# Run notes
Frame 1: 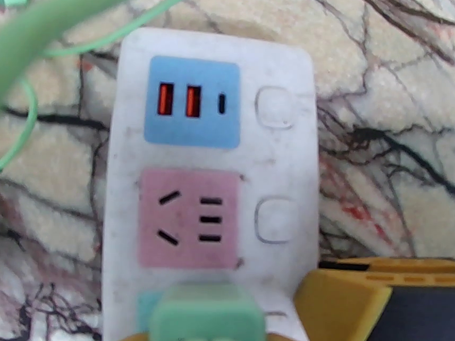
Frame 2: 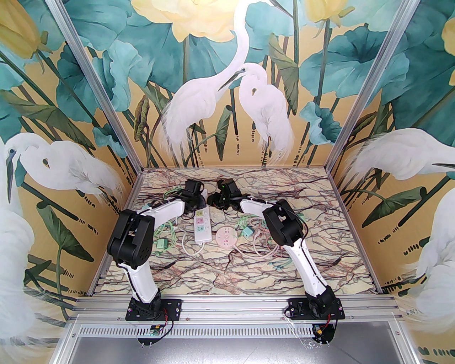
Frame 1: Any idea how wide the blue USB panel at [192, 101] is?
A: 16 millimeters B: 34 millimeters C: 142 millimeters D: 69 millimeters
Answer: B: 34 millimeters
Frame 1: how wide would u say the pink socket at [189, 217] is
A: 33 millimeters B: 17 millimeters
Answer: A: 33 millimeters
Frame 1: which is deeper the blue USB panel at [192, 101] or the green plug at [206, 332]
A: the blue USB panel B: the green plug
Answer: A: the blue USB panel
